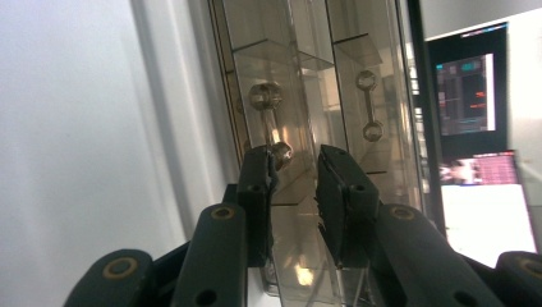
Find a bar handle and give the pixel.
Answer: (270,120)
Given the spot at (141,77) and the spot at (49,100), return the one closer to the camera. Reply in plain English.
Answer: The nearer one is the spot at (49,100).
